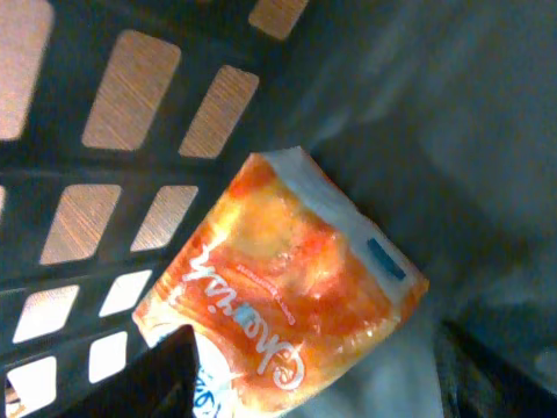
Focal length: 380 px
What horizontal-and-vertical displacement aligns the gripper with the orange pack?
0.6 cm left, then 1.9 cm up.
